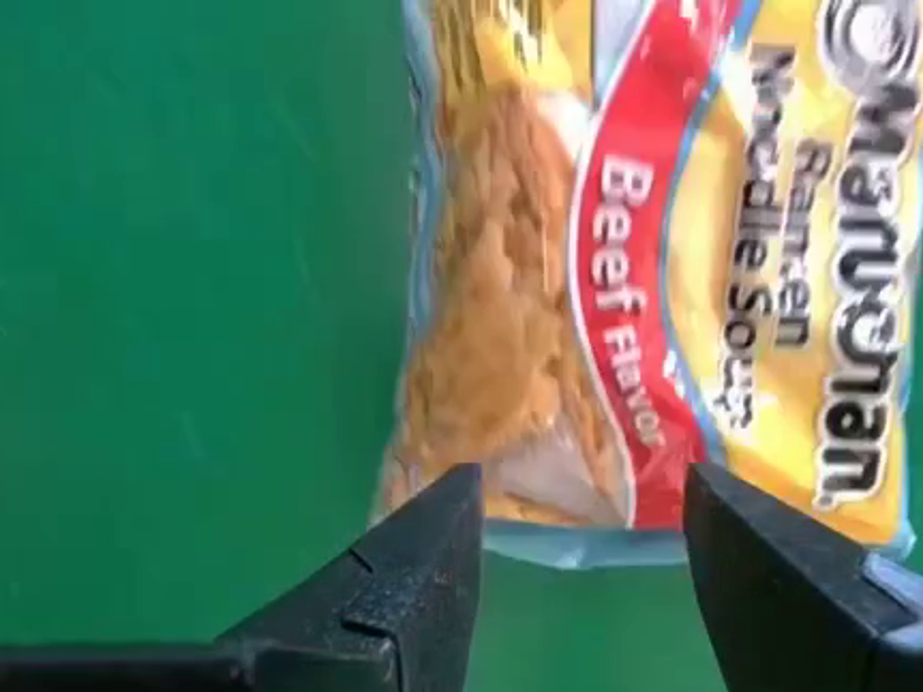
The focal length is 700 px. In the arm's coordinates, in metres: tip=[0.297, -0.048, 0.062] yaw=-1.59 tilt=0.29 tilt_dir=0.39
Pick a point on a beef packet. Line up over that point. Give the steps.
Beef packet: at (686, 279)
Where the gripper would land: (602, 477)
Gap right in the picture ≈ 0.014 m
Gap up in the picture ≈ 0.035 m
Picture right, in the arm's axes = (cos(yaw), sin(yaw)) = (cos(-1.59), sin(-1.59)) = (-0.019, -1.000)
Picture up, in the arm's axes = (-sin(yaw), cos(yaw)) = (1.000, -0.019)
Move = gap right · picture right + gap up · picture up = 0.014 · (-0.019, -1.000) + 0.035 · (1.000, -0.019) = (0.035, -0.015) m
Goal = tip + move = (0.297, -0.048) + (0.035, -0.015) = (0.332, -0.063) m
Distance to move = √(0.035² + (-0.015)²) = 0.038 m
Lined up before moving (within 0.02 m)? 0.038 ≥ 0.02, so no
